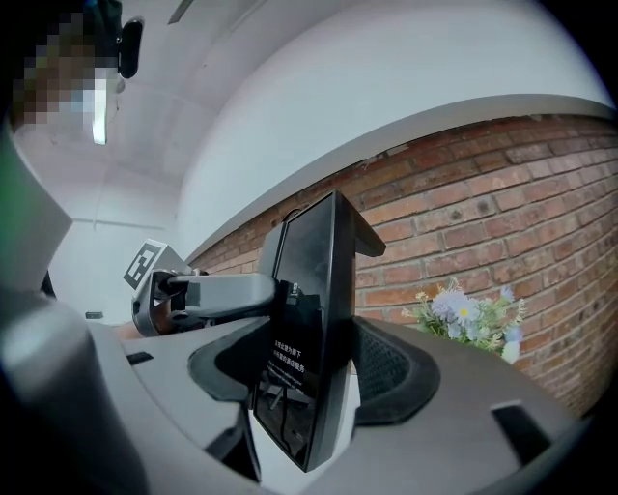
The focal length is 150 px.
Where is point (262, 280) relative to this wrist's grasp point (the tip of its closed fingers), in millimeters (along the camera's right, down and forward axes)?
(-32, -25, 7)

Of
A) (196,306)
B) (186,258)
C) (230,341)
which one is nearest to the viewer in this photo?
(230,341)

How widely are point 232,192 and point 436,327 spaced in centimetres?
88.4

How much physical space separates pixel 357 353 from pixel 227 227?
0.841m

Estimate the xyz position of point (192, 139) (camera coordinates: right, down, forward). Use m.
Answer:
(-1.210, -1.096, 1.048)

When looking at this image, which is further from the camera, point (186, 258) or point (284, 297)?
point (186, 258)

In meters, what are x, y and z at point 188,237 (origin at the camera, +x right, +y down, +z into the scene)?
(-1.154, -0.088, 1.147)

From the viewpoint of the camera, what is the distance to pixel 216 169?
0.842 metres

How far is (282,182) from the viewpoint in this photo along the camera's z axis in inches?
17.96

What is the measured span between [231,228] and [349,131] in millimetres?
745

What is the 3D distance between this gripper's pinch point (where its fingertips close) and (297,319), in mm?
7

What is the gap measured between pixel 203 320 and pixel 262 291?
0.065 m

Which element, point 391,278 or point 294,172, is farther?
point 294,172

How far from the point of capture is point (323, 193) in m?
0.518

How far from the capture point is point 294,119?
1.468 ft

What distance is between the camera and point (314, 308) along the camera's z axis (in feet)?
0.339

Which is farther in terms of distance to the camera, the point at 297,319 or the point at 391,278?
the point at 391,278

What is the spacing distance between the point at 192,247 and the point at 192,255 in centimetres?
22.2

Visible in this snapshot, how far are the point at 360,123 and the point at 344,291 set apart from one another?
41.5 cm

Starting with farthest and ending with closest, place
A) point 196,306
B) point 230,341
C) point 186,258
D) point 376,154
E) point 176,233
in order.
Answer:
point 176,233 > point 186,258 > point 376,154 > point 196,306 > point 230,341

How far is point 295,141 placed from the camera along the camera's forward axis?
0.428 meters

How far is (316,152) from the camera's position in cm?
37.5

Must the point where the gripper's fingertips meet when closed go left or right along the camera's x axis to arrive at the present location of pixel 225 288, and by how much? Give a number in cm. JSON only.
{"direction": "left", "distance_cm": 6.1}

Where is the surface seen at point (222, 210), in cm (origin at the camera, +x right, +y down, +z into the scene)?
(-48.6, -20.0, 72.2)

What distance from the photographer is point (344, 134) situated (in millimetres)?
326

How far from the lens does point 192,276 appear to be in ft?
0.341

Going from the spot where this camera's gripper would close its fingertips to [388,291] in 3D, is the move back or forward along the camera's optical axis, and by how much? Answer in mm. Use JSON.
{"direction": "forward", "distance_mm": 267}
